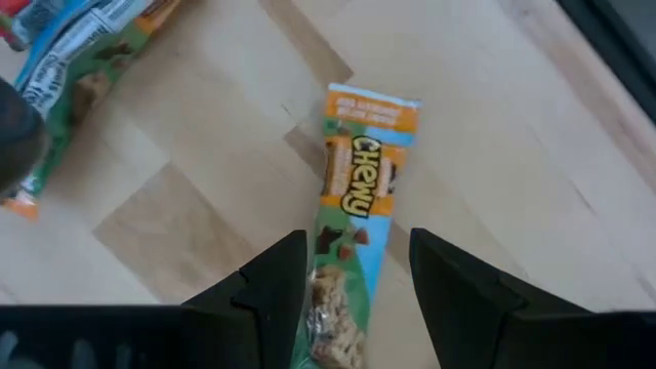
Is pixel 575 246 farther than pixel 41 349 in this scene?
Yes

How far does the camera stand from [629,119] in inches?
6.57

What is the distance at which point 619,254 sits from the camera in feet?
0.55

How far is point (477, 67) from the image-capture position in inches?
6.25

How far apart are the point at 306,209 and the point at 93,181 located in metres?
0.09

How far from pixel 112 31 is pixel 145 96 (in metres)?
0.03

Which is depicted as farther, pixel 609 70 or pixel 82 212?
pixel 609 70

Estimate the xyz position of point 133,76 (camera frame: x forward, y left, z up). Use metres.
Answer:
(0.145, 0.086, 0.049)

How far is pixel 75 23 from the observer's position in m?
0.12

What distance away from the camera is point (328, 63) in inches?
5.99

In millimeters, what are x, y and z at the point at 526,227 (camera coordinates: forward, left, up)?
(163, -97, -19)

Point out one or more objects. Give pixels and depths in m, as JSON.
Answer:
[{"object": "orange-ended Chewy bar", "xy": [353, 241], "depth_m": 0.138}]

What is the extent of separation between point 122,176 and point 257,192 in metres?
0.06

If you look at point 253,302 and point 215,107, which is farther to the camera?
point 215,107

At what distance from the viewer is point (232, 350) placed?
4.7 centimetres

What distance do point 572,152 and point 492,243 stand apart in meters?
0.06

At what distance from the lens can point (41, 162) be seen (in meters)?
0.12

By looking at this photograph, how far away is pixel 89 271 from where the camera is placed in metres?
0.14
